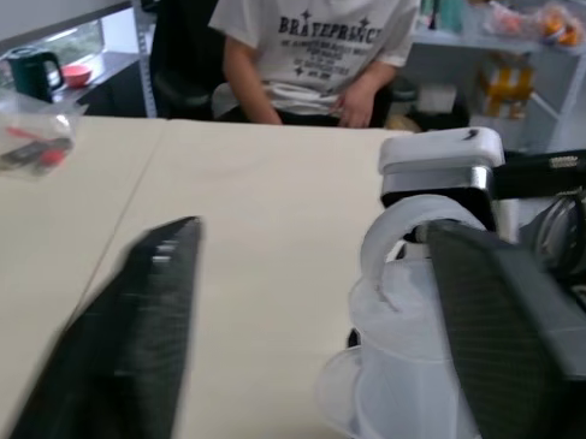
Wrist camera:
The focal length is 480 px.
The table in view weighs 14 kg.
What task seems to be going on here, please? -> A robot seems to be handling translucent plastic cups or containers at a table.
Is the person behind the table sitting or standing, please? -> Sitting down
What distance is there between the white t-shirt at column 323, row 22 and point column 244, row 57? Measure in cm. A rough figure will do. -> It's about 20 centimeters.
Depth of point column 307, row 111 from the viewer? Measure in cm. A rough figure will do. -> Estimated at 119 centimeters.
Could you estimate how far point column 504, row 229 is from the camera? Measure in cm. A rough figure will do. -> Roughly 20 centimeters.
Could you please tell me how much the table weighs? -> 14 kg
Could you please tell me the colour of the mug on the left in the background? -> The mug is dark green.
